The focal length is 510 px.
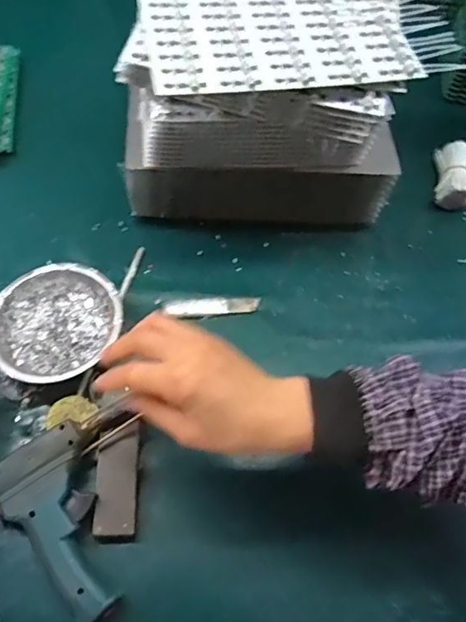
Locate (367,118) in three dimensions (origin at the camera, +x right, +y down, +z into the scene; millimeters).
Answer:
(116, -167, 447)

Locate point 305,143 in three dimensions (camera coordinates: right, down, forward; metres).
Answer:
(0.070, -0.162, 0.497)

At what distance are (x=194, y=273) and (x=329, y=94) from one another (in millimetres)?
235

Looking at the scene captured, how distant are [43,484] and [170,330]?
18.0 cm

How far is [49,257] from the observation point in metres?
0.565

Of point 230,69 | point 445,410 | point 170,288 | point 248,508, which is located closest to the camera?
point 445,410

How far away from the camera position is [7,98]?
0.651 metres

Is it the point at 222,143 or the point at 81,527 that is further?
the point at 222,143

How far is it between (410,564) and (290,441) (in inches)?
8.35

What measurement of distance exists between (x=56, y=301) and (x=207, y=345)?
0.240 m

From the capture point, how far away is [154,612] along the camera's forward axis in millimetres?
420

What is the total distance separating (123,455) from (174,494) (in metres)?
0.059

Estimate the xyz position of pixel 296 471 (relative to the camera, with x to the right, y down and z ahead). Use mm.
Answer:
(60, 151, 487)

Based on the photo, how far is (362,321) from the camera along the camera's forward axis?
1.860 feet

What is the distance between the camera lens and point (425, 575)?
0.453 m

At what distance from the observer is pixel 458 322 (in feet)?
1.896

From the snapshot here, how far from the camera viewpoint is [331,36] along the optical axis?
46.6cm

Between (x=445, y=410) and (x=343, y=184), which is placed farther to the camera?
(x=343, y=184)

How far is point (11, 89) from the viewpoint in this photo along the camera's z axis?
65.8 centimetres

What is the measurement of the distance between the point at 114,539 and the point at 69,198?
0.387 meters

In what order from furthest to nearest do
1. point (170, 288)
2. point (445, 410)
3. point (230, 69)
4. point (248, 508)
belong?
point (170, 288), point (248, 508), point (230, 69), point (445, 410)

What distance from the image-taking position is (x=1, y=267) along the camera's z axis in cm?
55.7

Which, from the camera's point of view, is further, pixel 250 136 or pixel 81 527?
pixel 250 136
